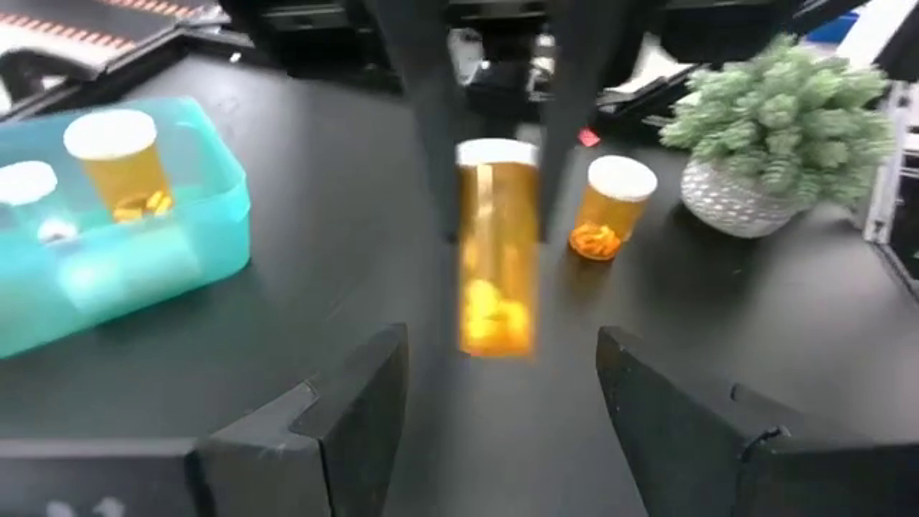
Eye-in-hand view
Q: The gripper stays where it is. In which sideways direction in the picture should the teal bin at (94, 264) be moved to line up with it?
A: right
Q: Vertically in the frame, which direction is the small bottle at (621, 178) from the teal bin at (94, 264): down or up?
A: up
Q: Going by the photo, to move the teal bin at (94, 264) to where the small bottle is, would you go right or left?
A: right
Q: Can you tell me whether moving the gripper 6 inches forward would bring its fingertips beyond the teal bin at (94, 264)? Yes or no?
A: Yes
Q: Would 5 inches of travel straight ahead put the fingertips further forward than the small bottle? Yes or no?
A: No
